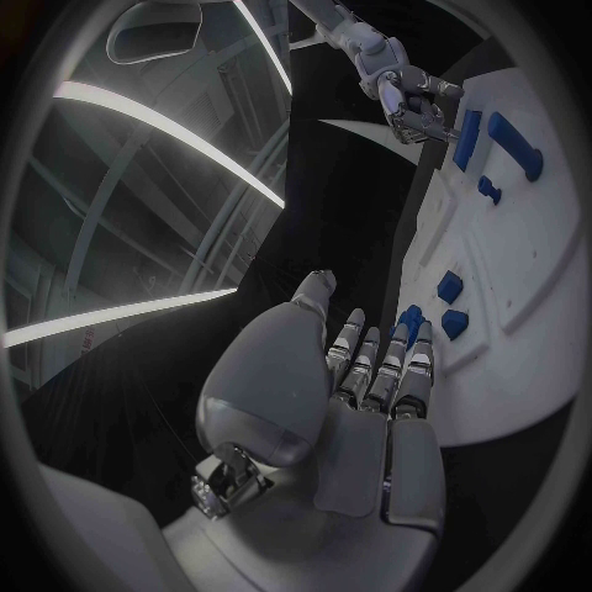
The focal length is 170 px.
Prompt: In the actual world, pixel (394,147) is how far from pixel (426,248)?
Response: 41.1 inches or so.

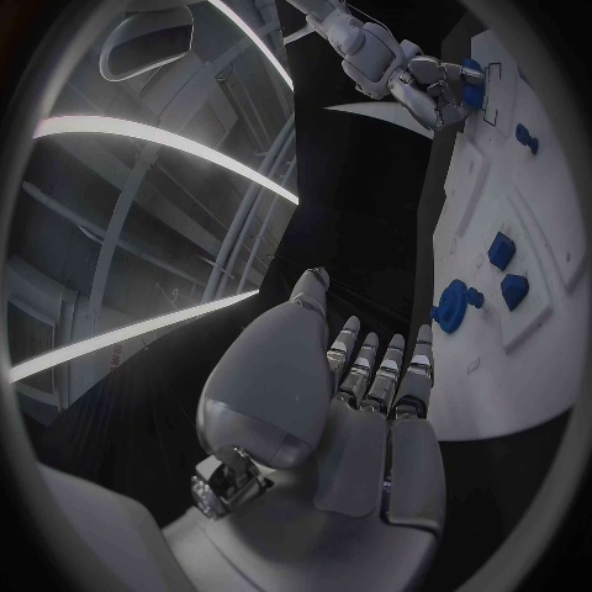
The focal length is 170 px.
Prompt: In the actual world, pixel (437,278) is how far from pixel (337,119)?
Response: 48.6 inches or so.

